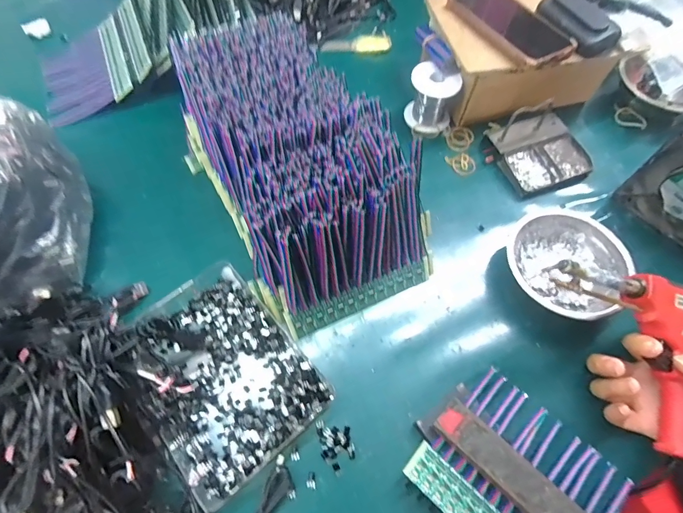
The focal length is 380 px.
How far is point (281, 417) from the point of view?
34.9 cm

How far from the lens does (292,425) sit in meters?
0.343

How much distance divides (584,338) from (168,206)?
50.1cm

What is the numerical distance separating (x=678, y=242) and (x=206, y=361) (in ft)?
1.805

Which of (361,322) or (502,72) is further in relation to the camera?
(502,72)

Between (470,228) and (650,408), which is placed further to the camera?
(470,228)

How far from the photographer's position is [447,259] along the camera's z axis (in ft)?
1.453

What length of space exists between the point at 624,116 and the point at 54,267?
2.490 ft

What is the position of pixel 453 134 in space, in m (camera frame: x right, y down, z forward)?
(0.159, -0.172, 0.532)

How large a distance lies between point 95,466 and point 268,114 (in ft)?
1.106

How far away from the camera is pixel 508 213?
46.5 centimetres

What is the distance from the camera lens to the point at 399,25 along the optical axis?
2.097 ft

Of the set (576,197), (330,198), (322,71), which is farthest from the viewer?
(576,197)

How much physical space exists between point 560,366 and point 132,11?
720mm

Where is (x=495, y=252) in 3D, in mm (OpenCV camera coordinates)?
(174, -4, 425)

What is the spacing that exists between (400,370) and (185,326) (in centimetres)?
22.6

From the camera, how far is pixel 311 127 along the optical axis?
36.9cm

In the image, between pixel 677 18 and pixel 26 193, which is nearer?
pixel 26 193

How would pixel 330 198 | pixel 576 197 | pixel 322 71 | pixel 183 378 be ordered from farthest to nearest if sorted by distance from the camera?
pixel 576 197
pixel 322 71
pixel 183 378
pixel 330 198

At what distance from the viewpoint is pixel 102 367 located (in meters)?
0.284

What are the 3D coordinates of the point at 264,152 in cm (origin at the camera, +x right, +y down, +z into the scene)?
(-7.2, -9.7, 35.2)

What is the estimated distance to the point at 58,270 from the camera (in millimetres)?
380

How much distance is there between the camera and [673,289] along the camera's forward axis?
33.3 centimetres
